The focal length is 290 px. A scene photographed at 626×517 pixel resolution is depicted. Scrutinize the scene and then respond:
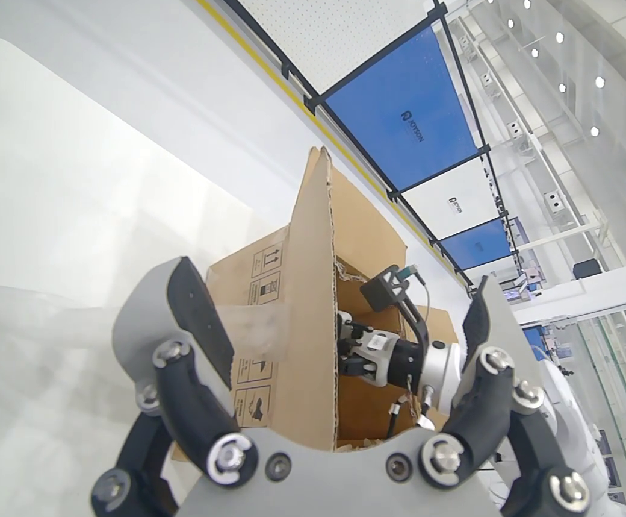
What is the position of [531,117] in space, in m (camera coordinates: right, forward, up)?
(4.508, 5.459, 2.958)

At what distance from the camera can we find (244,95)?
1731 millimetres

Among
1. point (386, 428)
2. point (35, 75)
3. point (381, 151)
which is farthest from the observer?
point (381, 151)

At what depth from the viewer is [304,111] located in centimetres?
229.2

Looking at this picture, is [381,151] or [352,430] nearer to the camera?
[352,430]

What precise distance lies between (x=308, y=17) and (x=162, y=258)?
7.133 ft

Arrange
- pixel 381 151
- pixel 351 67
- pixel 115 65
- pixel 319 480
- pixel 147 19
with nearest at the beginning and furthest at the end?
1. pixel 319 480
2. pixel 115 65
3. pixel 147 19
4. pixel 351 67
5. pixel 381 151

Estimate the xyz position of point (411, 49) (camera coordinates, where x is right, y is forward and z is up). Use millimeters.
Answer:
(701, 1996, 1516)

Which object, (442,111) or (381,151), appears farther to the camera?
(381,151)

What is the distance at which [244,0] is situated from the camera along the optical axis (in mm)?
1789

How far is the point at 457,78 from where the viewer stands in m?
2.273

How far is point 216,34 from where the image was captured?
67.10 inches

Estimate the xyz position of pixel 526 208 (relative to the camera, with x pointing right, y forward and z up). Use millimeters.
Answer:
(4161, 5190, 980)

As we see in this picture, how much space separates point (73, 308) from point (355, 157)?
2791 mm

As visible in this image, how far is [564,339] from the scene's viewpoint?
17.368ft

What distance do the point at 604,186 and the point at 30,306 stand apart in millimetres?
7416

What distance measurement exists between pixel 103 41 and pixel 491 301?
1.596m

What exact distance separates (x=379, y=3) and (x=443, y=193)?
2.024 meters

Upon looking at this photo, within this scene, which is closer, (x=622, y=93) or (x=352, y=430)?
(x=352, y=430)

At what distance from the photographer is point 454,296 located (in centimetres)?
433.8

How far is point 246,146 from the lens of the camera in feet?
5.240

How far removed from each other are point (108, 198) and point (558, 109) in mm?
7766

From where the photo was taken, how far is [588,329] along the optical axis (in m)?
5.053
